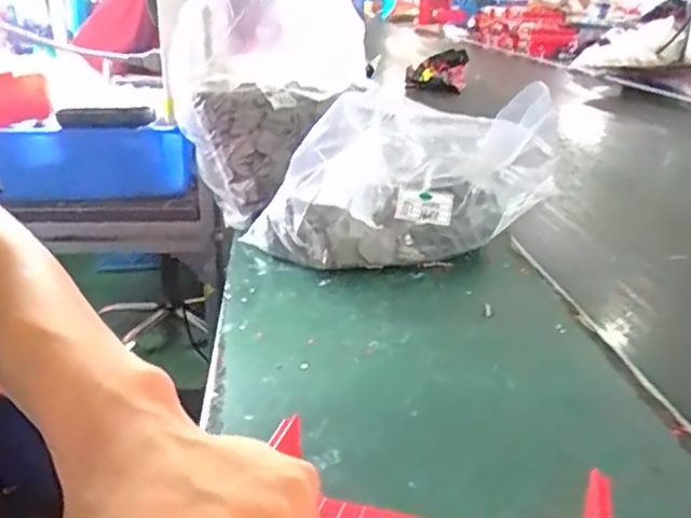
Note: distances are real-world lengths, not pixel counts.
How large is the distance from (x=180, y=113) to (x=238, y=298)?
25.7 cm

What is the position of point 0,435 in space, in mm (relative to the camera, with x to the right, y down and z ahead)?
(-588, 301, 1151)

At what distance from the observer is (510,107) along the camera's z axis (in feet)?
1.950

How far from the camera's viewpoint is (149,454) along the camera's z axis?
236 mm

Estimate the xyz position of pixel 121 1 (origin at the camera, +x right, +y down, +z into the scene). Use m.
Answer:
(-0.442, -0.508, 1.331)

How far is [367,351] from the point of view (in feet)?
1.546

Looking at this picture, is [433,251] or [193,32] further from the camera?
[193,32]

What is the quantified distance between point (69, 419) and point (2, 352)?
50 mm

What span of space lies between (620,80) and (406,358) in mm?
1281

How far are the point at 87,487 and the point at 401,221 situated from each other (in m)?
0.389

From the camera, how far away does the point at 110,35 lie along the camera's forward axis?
1371mm

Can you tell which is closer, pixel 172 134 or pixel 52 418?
pixel 52 418

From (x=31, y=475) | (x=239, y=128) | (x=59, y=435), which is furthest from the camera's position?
(x=31, y=475)

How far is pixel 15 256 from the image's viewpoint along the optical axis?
33.3 centimetres

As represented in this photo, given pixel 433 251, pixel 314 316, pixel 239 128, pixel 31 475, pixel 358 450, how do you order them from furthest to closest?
pixel 31 475, pixel 239 128, pixel 433 251, pixel 314 316, pixel 358 450

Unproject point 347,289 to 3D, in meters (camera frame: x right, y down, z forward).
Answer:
(0.001, 0.026, 0.578)

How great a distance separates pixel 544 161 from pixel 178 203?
0.417 meters

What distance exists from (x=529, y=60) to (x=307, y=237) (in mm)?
1961

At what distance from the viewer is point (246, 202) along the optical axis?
0.698 metres

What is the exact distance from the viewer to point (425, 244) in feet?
1.978

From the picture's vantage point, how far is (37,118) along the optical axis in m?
0.782

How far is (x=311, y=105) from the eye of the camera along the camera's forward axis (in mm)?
723

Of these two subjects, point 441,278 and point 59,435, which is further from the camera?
point 441,278
